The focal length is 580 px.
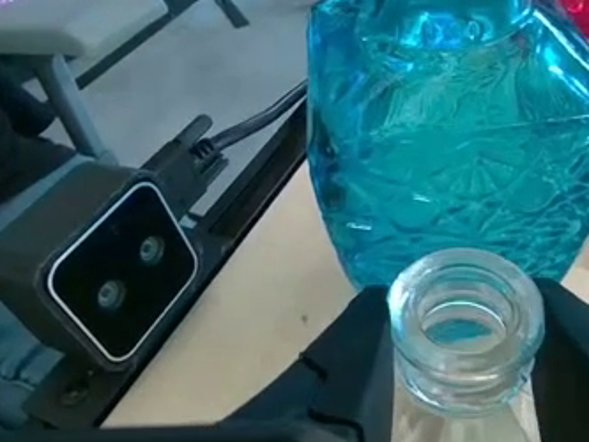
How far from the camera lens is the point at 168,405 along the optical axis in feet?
0.61

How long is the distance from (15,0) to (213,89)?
122.3cm

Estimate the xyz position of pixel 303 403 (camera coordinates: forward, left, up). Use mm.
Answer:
(64, -1, -20)

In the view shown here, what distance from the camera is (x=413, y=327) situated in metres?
0.10

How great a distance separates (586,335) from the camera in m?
0.07

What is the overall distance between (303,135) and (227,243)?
6.7 cm

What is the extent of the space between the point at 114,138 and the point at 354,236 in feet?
5.64

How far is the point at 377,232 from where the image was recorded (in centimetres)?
12.4

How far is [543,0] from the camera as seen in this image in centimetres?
11.8

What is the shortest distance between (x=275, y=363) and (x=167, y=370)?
0.114 ft

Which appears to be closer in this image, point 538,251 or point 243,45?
point 538,251

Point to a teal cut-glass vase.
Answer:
(464, 87)

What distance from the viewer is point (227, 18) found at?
85.93 inches

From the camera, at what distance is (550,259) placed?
13.1cm

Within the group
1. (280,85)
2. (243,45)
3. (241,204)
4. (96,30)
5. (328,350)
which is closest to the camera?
(328,350)

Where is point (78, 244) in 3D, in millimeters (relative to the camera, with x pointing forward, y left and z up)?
(163, 55, -6)

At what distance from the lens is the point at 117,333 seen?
178mm

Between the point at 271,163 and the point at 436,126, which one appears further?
the point at 271,163
